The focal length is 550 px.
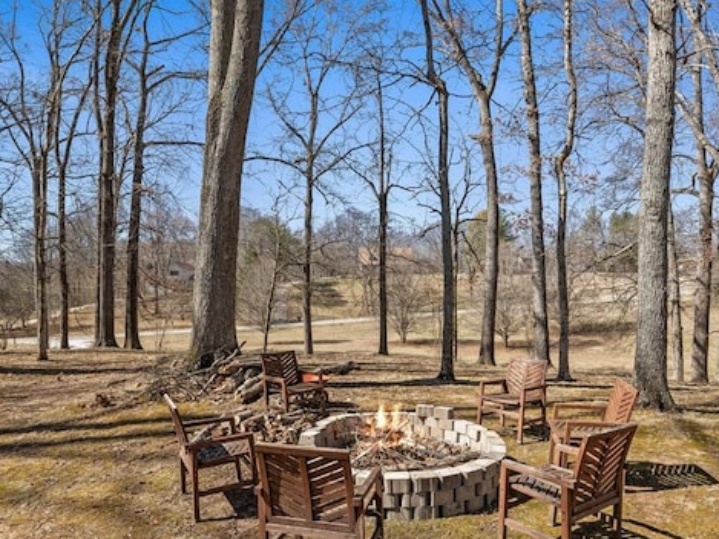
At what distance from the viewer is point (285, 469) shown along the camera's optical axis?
10.4 ft

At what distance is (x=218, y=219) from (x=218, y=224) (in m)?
0.07

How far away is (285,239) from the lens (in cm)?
2130

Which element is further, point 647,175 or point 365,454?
point 647,175

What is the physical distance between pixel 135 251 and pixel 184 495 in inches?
460

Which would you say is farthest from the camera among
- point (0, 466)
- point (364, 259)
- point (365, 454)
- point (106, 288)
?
point (364, 259)

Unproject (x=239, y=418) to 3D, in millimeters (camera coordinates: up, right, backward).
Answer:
(-1653, -1306, -6136)

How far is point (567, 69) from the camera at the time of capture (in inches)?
415

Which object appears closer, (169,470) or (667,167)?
(169,470)

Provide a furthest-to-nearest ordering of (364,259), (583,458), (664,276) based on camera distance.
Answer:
(364,259), (664,276), (583,458)

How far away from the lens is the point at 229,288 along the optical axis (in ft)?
27.0

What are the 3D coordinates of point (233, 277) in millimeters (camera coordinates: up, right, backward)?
(-130, -1836, -8260)

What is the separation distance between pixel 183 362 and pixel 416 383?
360cm

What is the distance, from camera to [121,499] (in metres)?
4.61

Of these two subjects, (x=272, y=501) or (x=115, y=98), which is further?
(x=115, y=98)

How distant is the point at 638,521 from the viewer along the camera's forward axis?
150 inches

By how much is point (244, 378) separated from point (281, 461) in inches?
181

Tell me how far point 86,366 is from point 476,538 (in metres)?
9.76

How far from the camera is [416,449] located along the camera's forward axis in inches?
192

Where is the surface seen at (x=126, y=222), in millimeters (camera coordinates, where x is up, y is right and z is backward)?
(1254, -6262, -15435)

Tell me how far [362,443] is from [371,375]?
15.3ft

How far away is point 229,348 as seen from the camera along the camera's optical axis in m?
8.21

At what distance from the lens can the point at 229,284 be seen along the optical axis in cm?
824
